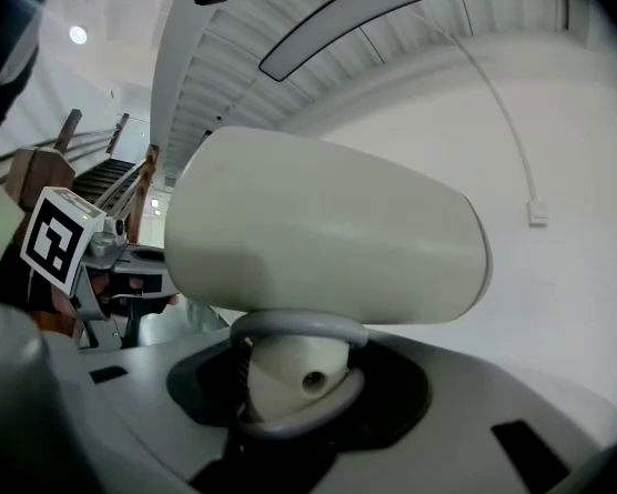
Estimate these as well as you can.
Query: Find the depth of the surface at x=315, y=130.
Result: 138.7 centimeters
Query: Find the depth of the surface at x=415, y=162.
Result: 77.7 centimeters
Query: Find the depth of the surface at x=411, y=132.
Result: 79.7 centimeters
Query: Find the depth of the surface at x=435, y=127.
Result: 69.6 centimeters
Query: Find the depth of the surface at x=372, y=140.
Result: 97.6 centimeters
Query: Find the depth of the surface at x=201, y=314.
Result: 254.1 centimeters
